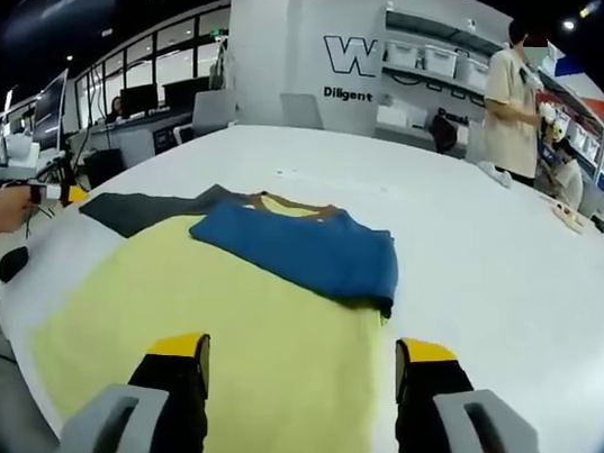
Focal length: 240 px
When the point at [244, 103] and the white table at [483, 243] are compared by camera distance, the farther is the point at [244, 103].
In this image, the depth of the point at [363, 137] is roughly 93.7 centimetres.
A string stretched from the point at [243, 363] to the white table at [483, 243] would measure 41.0 centimetres.
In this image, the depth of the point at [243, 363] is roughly 16.5 centimetres.
